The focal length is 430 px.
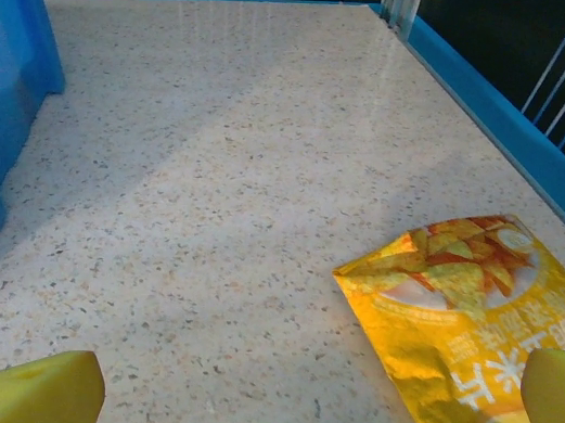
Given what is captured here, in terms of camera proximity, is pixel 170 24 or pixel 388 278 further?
pixel 170 24

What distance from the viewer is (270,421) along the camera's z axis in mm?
175

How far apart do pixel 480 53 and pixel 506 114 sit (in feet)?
0.272

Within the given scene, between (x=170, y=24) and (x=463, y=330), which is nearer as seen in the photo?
(x=463, y=330)

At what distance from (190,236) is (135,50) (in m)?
0.225

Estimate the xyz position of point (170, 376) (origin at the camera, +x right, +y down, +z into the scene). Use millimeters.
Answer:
(-48, 71, 184)

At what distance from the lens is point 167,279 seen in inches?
8.62

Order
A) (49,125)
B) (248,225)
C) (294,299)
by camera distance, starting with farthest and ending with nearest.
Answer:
1. (49,125)
2. (248,225)
3. (294,299)

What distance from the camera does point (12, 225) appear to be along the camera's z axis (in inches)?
9.20

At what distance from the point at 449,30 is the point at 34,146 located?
44.9 centimetres

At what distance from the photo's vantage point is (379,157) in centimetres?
30.8

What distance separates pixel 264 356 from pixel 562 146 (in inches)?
12.62

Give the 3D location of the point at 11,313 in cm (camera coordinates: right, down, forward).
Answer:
(-12.4, 4.7, 19.8)

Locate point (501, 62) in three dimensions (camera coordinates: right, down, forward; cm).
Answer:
(22.0, -15.0, 41.4)

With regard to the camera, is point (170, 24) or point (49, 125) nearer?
point (49, 125)

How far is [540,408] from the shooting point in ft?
0.277

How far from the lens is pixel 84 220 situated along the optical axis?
241mm

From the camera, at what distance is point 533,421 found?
3.44 inches

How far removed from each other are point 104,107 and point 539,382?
0.316 metres

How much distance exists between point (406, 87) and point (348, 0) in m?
0.235

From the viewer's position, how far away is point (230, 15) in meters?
0.457

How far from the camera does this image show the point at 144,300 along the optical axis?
20.9cm

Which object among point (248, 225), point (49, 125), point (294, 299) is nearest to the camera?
point (294, 299)
